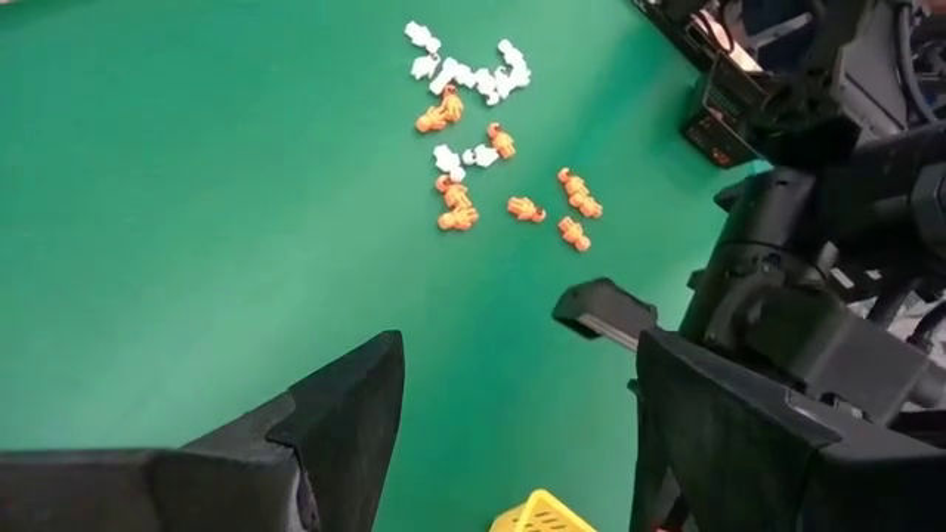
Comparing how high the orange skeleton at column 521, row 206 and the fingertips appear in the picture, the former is higher.
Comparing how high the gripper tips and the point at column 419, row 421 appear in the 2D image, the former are higher.
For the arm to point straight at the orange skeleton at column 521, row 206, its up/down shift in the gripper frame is 3.7 cm down.
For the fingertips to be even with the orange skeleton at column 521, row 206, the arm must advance 33.1 cm.
